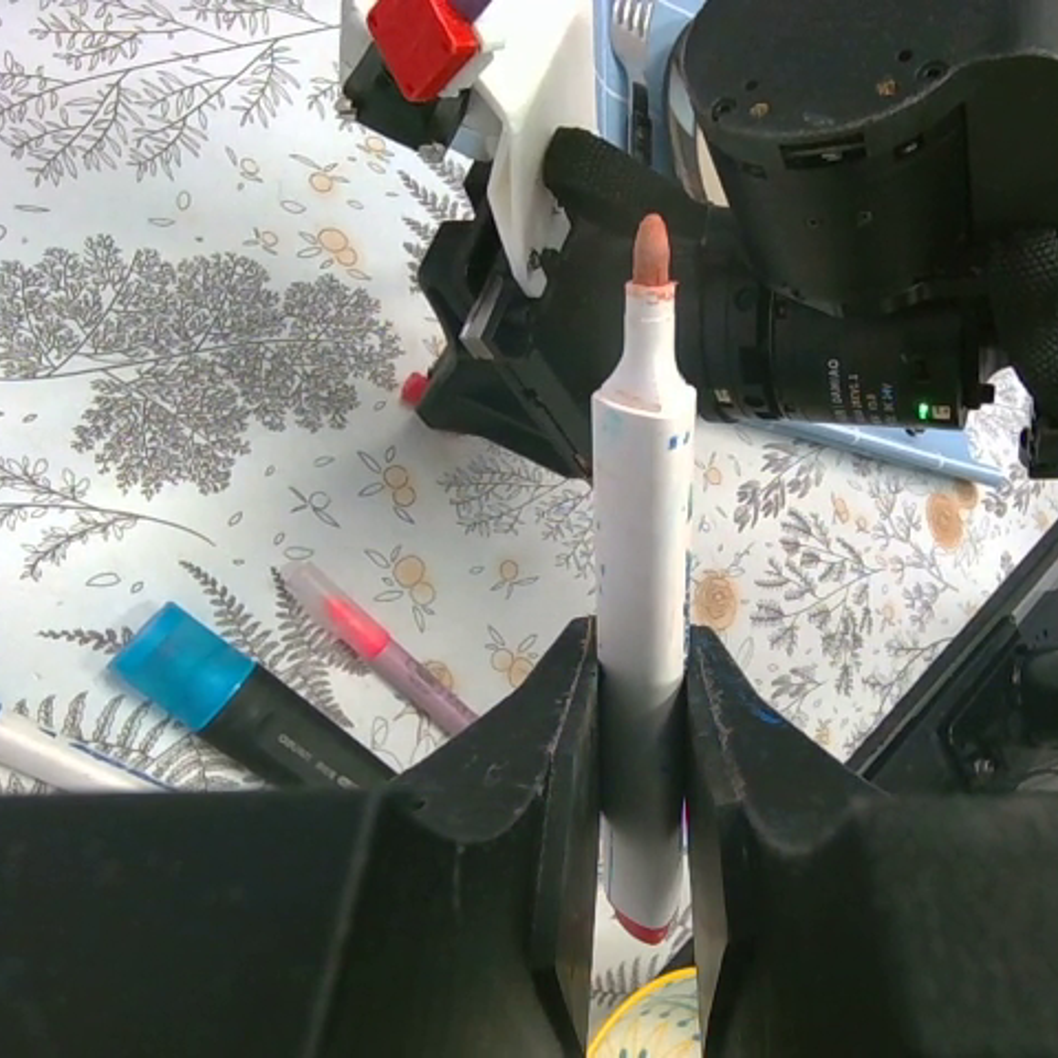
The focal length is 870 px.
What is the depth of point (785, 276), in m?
0.191
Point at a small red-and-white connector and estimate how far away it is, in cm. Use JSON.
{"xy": [422, 40], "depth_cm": 17.2}
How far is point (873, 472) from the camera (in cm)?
52.9
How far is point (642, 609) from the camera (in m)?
0.110
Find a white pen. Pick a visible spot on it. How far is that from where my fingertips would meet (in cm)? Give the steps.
Where the fingertips would meet: pixel (642, 641), depth: about 14.9 cm
White pen: pixel (635, 510), depth: about 10.3 cm
Forward = object depth - fingertip depth = 10.3 - 14.9 = -4.6 cm
Right of the fingertips: about 0.0 cm
Down from the fingertips: about -2.1 cm
Straight-line distance = sqrt(forward^2 + right^2 + down^2) = sqrt((-4.6)^2 + 0.0^2 + (-2.1)^2) = 5.1 cm
